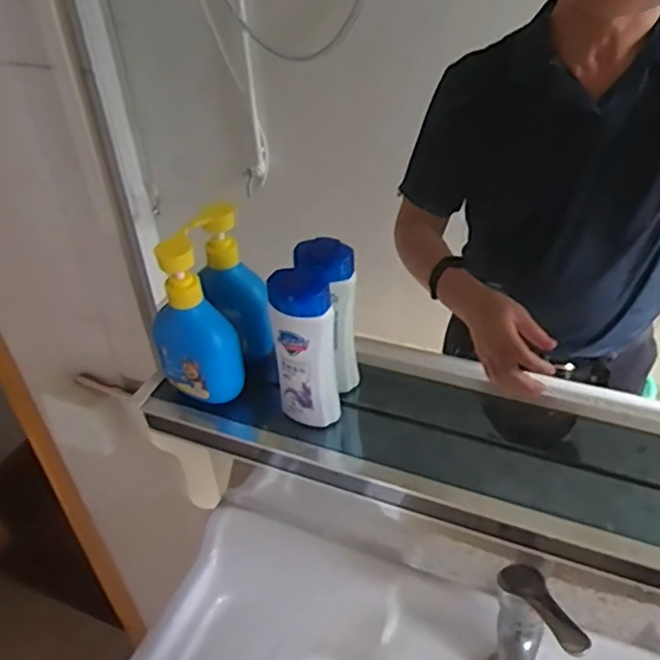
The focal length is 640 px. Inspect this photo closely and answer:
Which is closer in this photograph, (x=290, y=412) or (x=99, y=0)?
(x=290, y=412)

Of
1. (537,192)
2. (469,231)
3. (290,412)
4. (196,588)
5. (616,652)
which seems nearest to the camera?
(290,412)

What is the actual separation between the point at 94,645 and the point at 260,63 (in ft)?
5.579

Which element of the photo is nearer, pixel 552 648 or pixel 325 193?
pixel 552 648

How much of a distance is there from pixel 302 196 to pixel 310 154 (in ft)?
0.456

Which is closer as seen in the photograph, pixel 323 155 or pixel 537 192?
pixel 537 192

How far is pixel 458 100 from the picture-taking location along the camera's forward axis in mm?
947

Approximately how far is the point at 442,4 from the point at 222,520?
1.471 m

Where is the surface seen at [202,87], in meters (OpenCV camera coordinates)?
(-0.402, -0.763, 2.025)

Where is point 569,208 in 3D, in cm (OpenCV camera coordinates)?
(33.8, -17.1, 90.9)

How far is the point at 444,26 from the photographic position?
5.757 feet

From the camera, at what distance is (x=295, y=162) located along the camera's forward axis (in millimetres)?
2030

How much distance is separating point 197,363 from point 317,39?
1.405 m

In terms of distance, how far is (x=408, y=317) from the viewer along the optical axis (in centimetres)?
215.3

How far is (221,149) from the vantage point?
2094 mm

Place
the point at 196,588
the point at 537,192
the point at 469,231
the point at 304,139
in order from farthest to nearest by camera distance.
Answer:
the point at 304,139 > the point at 469,231 > the point at 537,192 > the point at 196,588

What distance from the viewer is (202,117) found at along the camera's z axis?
2.085 m

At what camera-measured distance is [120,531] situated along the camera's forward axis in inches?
52.65

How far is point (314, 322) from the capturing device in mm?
530

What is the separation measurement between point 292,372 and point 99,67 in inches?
66.06

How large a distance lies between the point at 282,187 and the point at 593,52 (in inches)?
52.84

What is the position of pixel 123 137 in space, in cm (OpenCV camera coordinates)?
(-68.0, -63.6, 212.4)

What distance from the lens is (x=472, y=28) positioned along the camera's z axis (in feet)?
5.759
